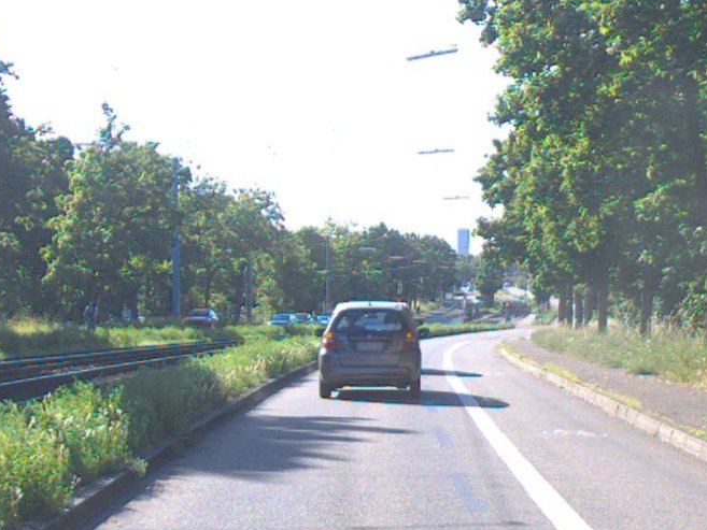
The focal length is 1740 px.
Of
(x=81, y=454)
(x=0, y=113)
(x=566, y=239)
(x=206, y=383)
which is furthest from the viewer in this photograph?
(x=0, y=113)

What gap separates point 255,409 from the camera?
81.5 ft

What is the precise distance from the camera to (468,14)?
122 ft

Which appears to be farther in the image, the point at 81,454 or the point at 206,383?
the point at 206,383

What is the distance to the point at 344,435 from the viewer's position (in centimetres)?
1977

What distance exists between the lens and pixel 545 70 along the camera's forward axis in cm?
3443

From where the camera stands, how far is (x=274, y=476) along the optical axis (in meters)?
15.0

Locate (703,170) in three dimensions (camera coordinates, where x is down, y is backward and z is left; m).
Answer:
(-1.90, -36.38, -7.37)

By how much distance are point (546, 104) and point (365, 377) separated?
31.5 ft

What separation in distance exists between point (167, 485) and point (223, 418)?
768 cm

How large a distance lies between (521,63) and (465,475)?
803 inches

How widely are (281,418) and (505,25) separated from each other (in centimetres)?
1432

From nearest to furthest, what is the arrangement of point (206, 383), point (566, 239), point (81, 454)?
point (81, 454) < point (206, 383) < point (566, 239)

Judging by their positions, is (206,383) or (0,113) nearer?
(206,383)

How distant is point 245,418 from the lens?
22693mm

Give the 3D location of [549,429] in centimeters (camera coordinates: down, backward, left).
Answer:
(192, -2116, -239)

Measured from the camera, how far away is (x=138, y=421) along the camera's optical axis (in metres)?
16.2

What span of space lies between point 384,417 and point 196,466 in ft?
22.6

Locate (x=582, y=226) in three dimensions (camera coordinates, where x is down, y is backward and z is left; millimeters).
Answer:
(-1006, -47717, -6328)

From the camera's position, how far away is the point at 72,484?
40.8 ft

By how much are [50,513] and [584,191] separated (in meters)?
35.7

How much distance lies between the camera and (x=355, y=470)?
51.2 feet
